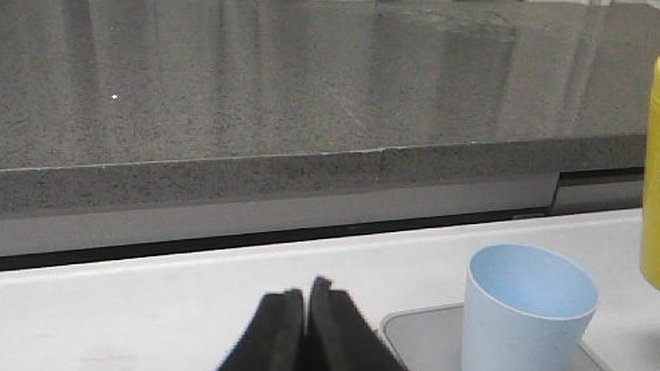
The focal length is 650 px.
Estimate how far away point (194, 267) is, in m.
0.574
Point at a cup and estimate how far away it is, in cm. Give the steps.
Location: (515, 359)
Edges: (462, 322), (582, 332)
Span in pixels = √((582 - 462)² + (332 - 322)²) = 120 px
Physical span ≈ 6.6 cm
Distance = focal length × physical span / span in pixels = 650 × 6.6 / 120 = 35.8 cm
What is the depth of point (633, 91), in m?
0.804
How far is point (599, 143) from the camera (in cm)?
66.9
